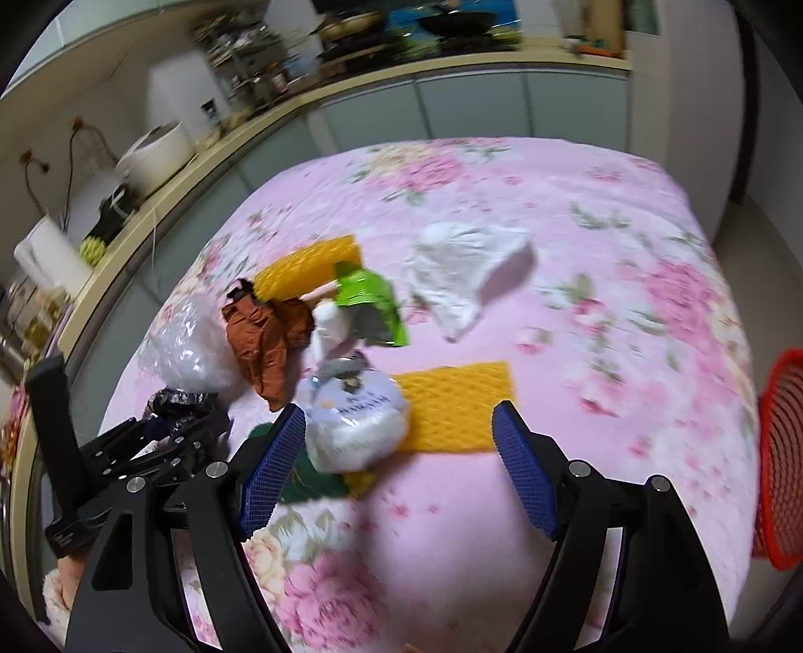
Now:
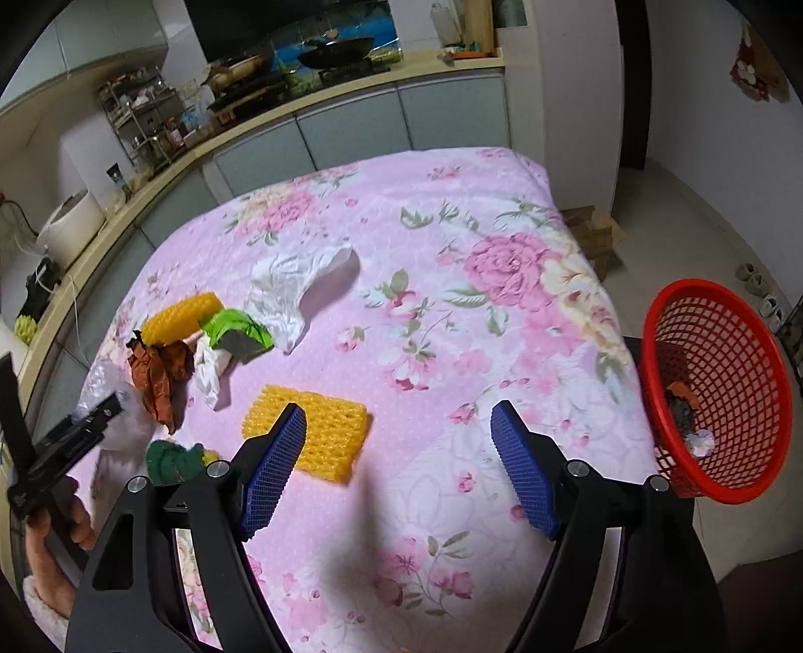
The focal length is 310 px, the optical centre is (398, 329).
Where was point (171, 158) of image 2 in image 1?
[273, 102]
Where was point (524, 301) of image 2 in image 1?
[695, 340]
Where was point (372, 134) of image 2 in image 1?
[492, 111]
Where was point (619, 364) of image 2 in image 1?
[753, 423]
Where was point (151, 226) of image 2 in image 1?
[247, 165]
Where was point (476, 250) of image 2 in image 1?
[653, 271]
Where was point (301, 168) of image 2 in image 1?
[416, 133]
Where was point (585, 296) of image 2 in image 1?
[740, 349]
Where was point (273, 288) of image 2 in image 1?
[447, 260]
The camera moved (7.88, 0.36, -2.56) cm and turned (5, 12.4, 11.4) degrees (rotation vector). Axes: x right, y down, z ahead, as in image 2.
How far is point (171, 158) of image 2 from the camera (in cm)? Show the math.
Same point in image 1: (273, 102)
Lens distortion: too large to triangulate
Depth by eye ≈ 90.4 cm
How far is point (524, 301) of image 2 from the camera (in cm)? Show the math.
Same point in image 1: (695, 340)
Lens distortion: too large to triangulate
Depth by eye ≈ 19.8 cm
